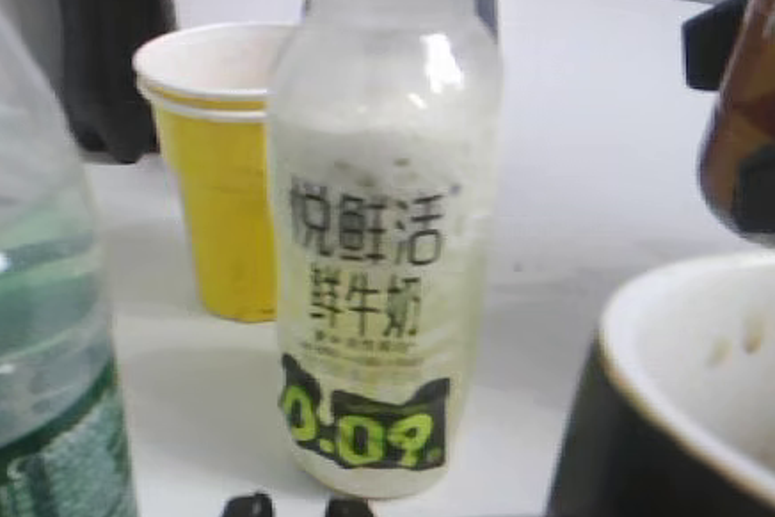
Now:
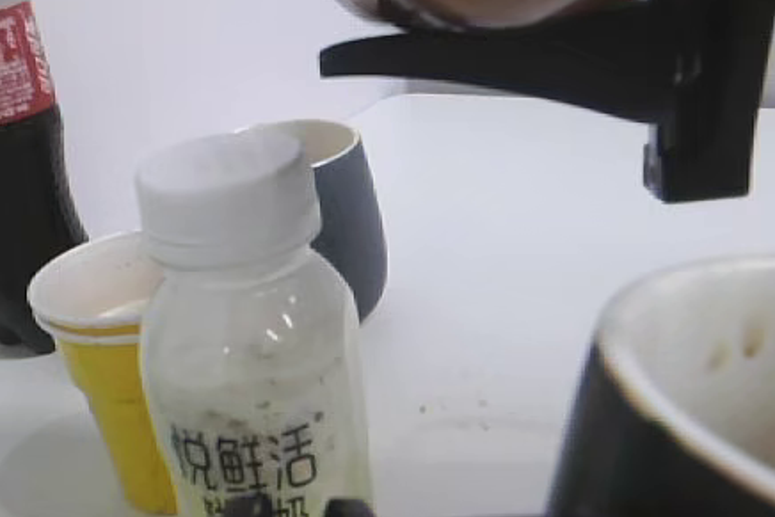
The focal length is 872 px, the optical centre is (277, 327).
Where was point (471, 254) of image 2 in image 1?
[587, 127]
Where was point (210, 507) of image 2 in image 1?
[318, 275]
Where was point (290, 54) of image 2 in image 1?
out of view
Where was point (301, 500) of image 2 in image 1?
[416, 282]
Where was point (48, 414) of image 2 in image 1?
[128, 217]
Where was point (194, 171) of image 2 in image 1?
out of view
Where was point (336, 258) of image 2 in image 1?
hidden
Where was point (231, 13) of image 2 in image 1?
out of view
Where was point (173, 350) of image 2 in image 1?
[308, 91]
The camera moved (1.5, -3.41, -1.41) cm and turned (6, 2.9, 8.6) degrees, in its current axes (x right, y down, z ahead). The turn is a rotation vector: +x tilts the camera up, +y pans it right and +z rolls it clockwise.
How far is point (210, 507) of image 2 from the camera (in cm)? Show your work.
Same point in image 1: (318, 275)
Lens distortion: small
Without the rotation = (318, 275) rotated by (-6, -2.9, -8.6) degrees = (273, 364)
Disparity in y = 364 − 507 = -143 px
Pixels from centre = 364 − 327 = 37 px
Depth = (focal length × move down − pixels from centre × move ahead) ÷ disparity = (872 × (-3.41) − 37 × (-1.41)) ÷ (-143) = (-2973.52 − (-52.17)) ÷ (-143) = -2921.35 ÷ (-143) = 20.4 cm
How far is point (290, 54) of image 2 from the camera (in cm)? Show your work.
Same point in image 1: out of view, so can't triangulate
Depth by eye ≈ 65.5 cm
